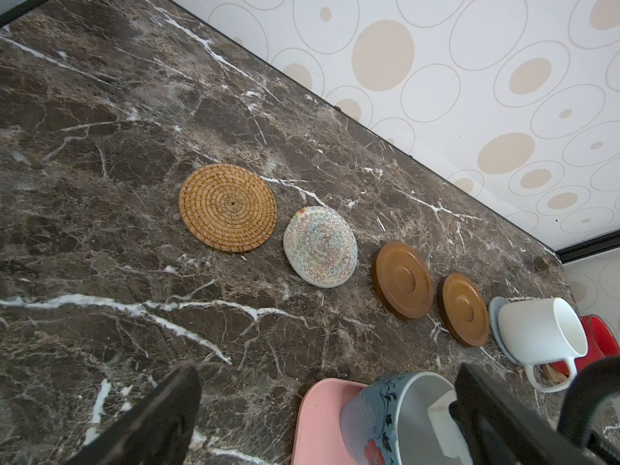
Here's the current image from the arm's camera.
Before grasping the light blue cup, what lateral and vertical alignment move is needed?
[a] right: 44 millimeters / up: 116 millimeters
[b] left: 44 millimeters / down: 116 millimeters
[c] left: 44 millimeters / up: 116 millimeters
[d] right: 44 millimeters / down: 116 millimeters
[d]

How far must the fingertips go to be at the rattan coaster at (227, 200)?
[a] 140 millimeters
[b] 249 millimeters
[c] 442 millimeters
[b]

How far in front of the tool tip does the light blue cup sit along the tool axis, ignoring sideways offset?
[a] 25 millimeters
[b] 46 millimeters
[b]

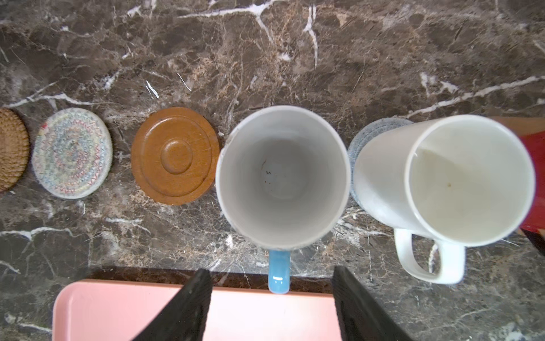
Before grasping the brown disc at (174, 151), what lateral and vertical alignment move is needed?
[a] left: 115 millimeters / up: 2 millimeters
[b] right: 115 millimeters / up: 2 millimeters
[a]

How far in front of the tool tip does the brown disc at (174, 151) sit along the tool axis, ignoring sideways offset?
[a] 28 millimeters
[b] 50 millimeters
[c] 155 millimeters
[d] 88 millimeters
[c]

